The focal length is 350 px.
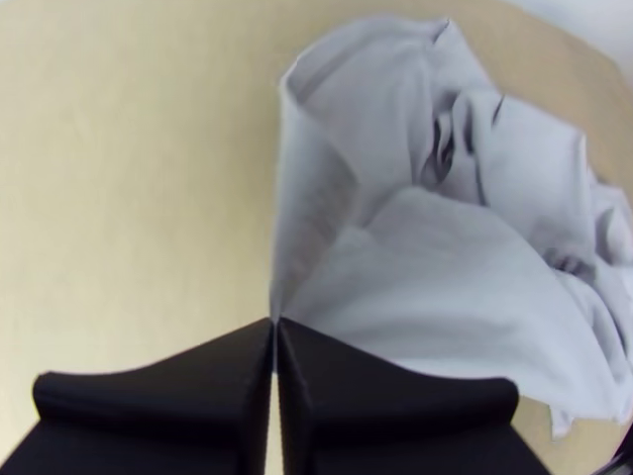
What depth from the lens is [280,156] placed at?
214 millimetres

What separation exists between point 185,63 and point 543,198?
327 millimetres

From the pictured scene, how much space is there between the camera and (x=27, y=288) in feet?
0.538

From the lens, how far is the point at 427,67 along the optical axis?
0.901 ft

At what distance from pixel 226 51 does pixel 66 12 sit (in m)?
0.171

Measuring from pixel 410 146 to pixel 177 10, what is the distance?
0.225m

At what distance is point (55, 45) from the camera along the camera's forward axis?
199 millimetres

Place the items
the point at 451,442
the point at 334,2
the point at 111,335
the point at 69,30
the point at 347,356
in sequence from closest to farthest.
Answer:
the point at 451,442
the point at 347,356
the point at 111,335
the point at 69,30
the point at 334,2

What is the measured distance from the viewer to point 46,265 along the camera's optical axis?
171 mm

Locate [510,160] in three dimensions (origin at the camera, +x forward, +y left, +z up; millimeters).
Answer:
(271, -174, 67)

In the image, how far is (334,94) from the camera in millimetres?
243

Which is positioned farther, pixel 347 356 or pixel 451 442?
pixel 347 356

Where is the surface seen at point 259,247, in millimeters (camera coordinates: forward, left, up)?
(212, 34, -6)

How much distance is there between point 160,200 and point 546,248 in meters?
0.319

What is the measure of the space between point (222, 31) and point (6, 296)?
0.844ft

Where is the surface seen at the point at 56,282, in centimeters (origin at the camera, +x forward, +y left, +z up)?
(17.1, 16.0, -2.9)

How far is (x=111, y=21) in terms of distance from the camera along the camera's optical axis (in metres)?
0.217

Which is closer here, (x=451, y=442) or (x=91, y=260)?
(x=451, y=442)

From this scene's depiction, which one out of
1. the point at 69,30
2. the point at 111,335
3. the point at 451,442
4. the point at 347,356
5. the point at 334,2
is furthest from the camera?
the point at 334,2

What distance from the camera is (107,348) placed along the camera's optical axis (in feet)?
0.568

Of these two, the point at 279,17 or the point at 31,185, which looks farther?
the point at 279,17

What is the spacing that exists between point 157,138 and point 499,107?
0.294m

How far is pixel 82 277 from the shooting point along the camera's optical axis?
0.582 ft
